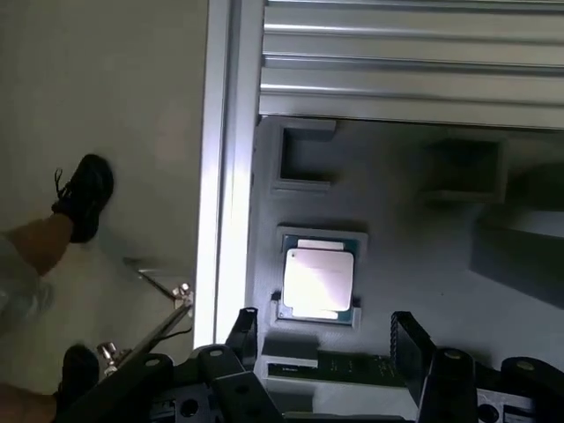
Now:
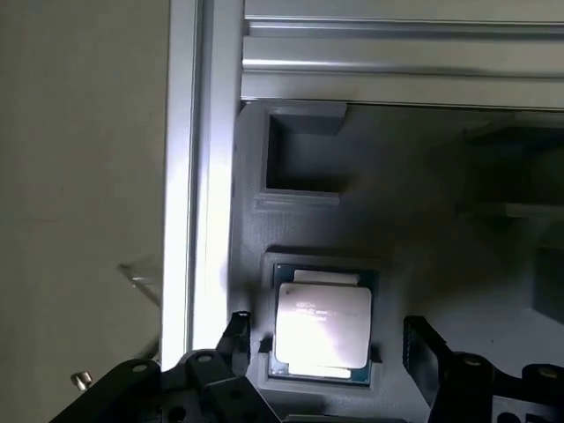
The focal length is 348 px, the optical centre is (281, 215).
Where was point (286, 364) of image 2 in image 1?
[291, 308]
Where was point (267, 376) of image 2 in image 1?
[276, 318]
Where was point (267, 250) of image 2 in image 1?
[278, 225]
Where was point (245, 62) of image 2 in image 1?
[262, 86]
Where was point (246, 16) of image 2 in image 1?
[263, 52]
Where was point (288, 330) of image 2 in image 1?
[293, 283]
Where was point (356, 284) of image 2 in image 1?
[342, 249]
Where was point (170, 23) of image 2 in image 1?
[207, 56]
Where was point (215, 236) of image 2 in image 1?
[238, 216]
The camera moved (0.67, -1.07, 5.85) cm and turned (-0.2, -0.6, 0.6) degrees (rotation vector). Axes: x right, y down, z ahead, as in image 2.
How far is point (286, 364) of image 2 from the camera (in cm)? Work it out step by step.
In image 1: (291, 308)
Lens distortion: small
Without the rotation = (291, 308) rotated by (0.2, 0.6, -0.6) degrees = (296, 307)
Disparity in y = 307 - 364 = -57 px
Pixels from centre = 307 - 215 = 92 px
Depth = (focal length * move down - pixels from centre * move ahead) / disparity = (348 * (-1.07) - 92 * 5.85) / (-57) = (-372.36 - 538.2) / (-57) = -910.56 / (-57) = 16.0 cm
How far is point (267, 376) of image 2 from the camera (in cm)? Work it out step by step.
In image 1: (276, 318)
Lens distortion: small
Without the rotation = (276, 318) rotated by (0.2, 0.6, -0.6) degrees = (281, 317)
Disparity in y = 317 - 376 = -59 px
Pixels from centre = 317 - 215 = 102 px
Depth = (focal length * move down - pixels from centre * move ahead) / disparity = (348 * (-1.07) - 102 * 5.85) / (-59) = (-372.36 - 596.7) / (-59) = -969.06 / (-59) = 16.4 cm
